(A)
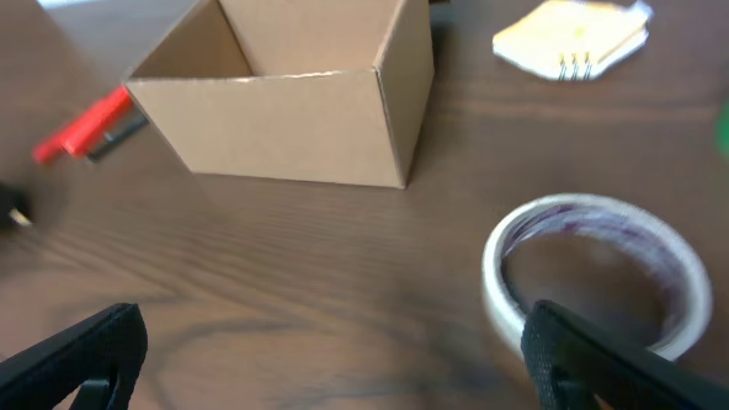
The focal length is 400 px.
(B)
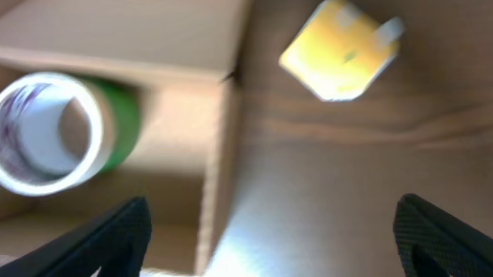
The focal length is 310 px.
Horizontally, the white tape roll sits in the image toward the left.
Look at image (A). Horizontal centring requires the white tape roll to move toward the left.
